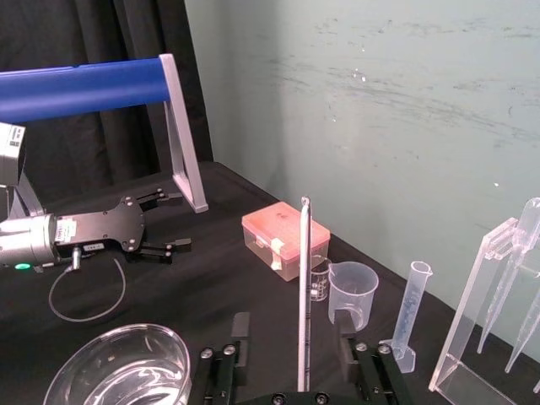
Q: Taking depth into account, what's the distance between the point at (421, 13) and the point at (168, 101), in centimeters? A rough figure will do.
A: 48
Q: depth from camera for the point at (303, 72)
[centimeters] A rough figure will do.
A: 88
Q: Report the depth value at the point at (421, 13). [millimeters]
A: 582
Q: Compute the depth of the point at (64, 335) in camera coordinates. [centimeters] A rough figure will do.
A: 40
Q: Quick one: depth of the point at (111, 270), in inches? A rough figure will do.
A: 20
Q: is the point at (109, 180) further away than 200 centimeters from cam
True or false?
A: False.
